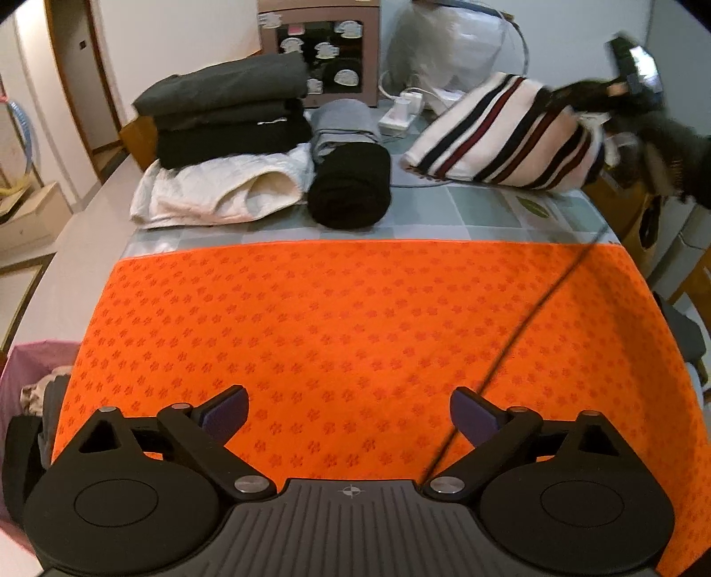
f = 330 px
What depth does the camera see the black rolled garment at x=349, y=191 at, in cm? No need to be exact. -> 37 centimeters.
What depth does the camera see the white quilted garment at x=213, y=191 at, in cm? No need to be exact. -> 38 centimeters.
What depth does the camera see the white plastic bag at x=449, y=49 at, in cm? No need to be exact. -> 49 centimeters.
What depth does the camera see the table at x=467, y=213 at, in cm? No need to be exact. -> 44 centimeters.
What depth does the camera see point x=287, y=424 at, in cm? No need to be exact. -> 27 centimeters.
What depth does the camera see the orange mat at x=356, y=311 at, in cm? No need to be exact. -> 34 centimeters.
